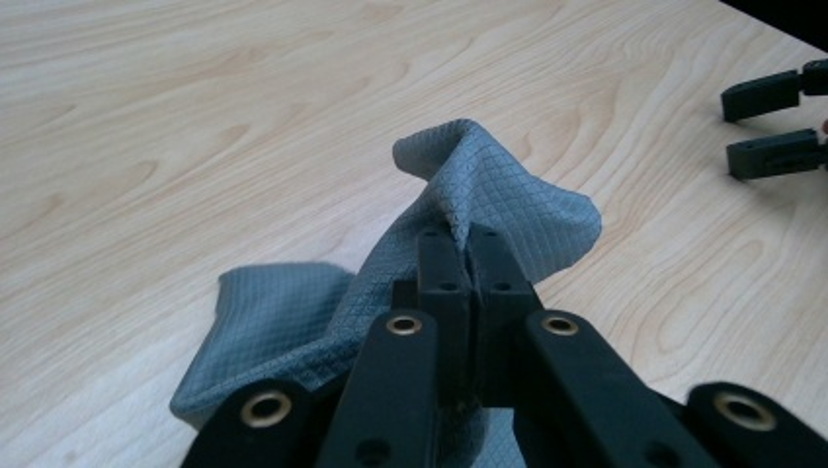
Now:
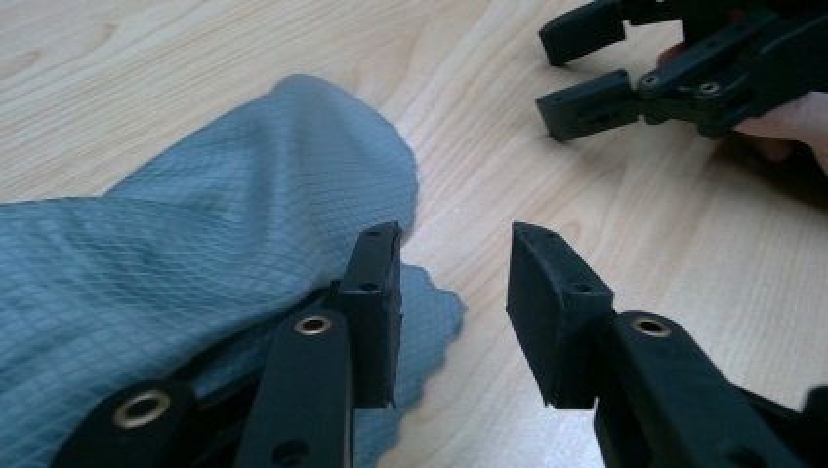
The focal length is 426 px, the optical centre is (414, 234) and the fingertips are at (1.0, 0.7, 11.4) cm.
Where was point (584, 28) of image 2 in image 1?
[763, 94]
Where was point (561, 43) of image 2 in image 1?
[738, 104]
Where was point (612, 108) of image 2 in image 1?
[798, 156]
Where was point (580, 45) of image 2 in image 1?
[755, 107]
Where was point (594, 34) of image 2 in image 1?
[770, 99]
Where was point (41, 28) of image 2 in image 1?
[367, 63]
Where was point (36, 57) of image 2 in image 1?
[366, 82]
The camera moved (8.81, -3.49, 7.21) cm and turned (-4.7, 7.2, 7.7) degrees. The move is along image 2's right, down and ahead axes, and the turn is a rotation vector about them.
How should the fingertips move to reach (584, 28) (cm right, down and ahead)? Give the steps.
Match in image 1: (763, 94)
Lens distortion: small
With the camera's turn undone = (763, 94) rotated by (4.7, -7.2, -7.7) degrees = (669, 28)
Parallax in x = 669 - 584 = 85 px
Pixels from centre = 669 - 414 = 255 px
Depth = (focal length × move right - pixels from centre × move ahead) / parallax = (426 × 8.81 - 255 × 7.21) / 85 = (3753.06 - 1838.55) / 85 = 1914.51 / 85 = 22.5 cm
Right of the camera ≈ 9.1 cm
Down from the camera ≈ -11.0 cm
From the fingertips = (right, down, depth) - fingertips = (9.1, -11.0, 22.5) - (1.0, 0.7, 11.4) = (8.1, -11.7, 11.1) cm
Between the fingers? no
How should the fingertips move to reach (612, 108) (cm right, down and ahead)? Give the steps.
Match in image 1: (798, 156)
Lens distortion: small
With the camera's turn undone = (798, 156) rotated by (4.7, -7.2, -7.7) degrees = (703, 85)
Parallax in x = 703 - 612 = 91 px
Pixels from centre = 703 - 414 = 289 px
Depth = (focal length × move right - pixels from centre × move ahead) / parallax = (426 × 8.81 - 289 × 7.21) / 91 = (3753.06 - 2083.69) / 91 = 1669.37 / 91 = 18.3 cm
Right of the camera = (x - centre x) × depth / focal length = (612 - 414) × 18.3 / 426 = 8.5 cm
Down from the camera = (y - centre y) × depth / focal length = (108 - 234) × 18.3 / 426 = -5.4 cm
From the fingertips = (right, down, depth) - fingertips = (8.5, -5.4, 18.3) - (1.0, 0.7, 11.4) = (7.5, -6.1, 6.9) cm
Between the fingers? no
